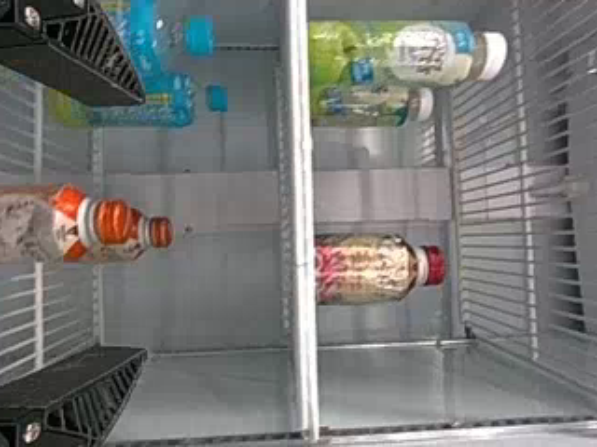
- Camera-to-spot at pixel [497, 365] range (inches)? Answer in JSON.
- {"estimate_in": 20.3}
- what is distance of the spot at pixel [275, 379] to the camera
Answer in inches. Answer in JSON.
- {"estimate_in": 19.2}
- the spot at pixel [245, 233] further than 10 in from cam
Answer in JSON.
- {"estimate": true}
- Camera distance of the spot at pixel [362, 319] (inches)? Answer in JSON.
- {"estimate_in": 25.6}
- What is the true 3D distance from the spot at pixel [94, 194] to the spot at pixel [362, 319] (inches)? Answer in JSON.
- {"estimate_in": 18.1}
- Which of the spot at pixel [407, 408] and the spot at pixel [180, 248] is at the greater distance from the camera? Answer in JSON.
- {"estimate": "spot at pixel [180, 248]"}
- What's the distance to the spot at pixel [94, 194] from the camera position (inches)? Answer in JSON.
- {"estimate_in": 23.9}
